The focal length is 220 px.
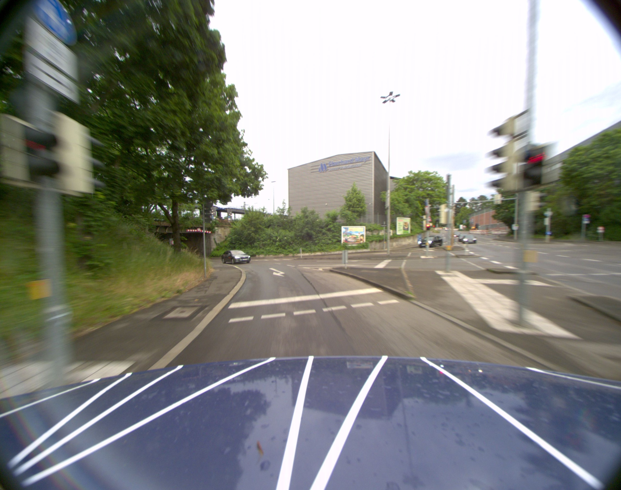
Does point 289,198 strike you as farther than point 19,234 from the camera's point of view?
Yes

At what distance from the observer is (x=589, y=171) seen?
94.9 ft

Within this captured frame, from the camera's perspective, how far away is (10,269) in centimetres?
474

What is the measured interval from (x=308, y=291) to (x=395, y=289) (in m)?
3.13

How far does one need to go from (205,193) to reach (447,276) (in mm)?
11065

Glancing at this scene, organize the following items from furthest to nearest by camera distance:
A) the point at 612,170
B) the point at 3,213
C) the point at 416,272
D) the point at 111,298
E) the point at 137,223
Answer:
1. the point at 612,170
2. the point at 137,223
3. the point at 416,272
4. the point at 3,213
5. the point at 111,298

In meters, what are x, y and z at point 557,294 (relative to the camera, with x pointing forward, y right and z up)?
(6.09, 6.87, -1.31)

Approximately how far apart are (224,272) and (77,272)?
8.76 m

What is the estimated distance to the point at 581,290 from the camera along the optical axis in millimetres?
6547

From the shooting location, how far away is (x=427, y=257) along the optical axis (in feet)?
60.0

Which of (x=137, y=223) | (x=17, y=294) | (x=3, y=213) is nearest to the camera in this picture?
(x=17, y=294)

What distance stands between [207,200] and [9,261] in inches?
211

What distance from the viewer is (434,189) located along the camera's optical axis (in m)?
46.6

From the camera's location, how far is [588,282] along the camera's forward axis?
24.4 feet

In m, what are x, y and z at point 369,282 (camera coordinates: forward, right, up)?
(8.64, 2.31, -1.38)

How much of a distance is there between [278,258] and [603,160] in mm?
44335

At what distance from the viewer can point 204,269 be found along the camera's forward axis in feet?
35.8

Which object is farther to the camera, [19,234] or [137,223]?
[137,223]

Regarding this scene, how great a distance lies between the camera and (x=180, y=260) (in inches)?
449

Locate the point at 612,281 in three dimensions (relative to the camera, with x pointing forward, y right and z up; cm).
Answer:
(751, 1036, -117)

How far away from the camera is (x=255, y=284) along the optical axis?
9.97 m

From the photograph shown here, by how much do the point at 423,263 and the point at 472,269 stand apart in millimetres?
3517
